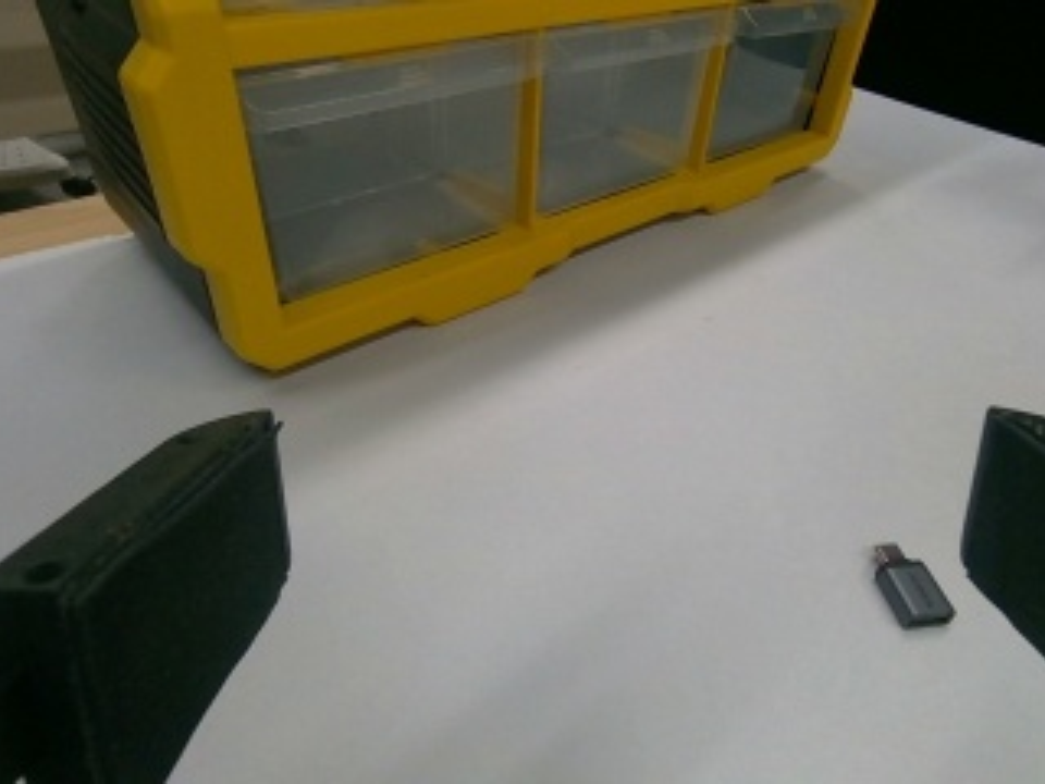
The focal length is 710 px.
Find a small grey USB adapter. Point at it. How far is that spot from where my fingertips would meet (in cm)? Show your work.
Where the fingertips would meet: pixel (615, 432), depth ≈ 11.2 cm
Small grey USB adapter: pixel (922, 605), depth ≈ 19.7 cm
Forward = object depth - fingertip depth = 19.7 - 11.2 = 8.5 cm
Right of the fingertips ≈ 9.4 cm
Down from the fingertips ≈ 5.4 cm
Straight-line distance = sqrt(forward^2 + right^2 + down^2) = sqrt(8.5^2 + 9.4^2 + 5.4^2) = 13.8 cm
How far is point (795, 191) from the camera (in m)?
0.439
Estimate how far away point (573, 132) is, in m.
0.309
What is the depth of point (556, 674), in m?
0.178
